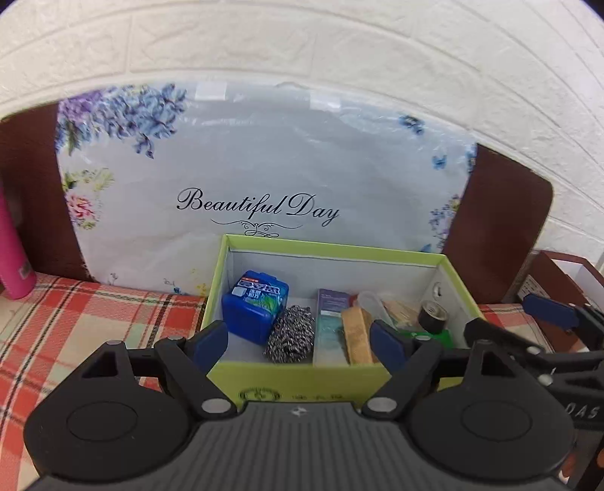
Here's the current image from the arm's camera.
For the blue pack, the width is 5.5 cm.
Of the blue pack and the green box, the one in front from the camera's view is the blue pack.
